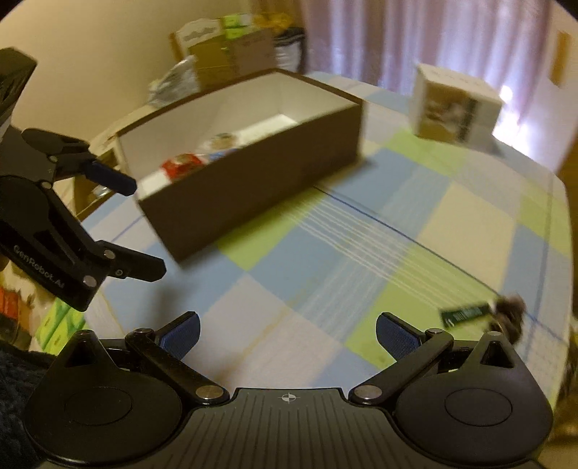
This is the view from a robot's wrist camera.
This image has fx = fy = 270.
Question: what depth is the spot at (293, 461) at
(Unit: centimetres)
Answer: 3.6cm.

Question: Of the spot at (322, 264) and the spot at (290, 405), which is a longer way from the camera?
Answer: The spot at (322, 264).

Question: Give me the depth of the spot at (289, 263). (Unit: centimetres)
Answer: 32.8cm.

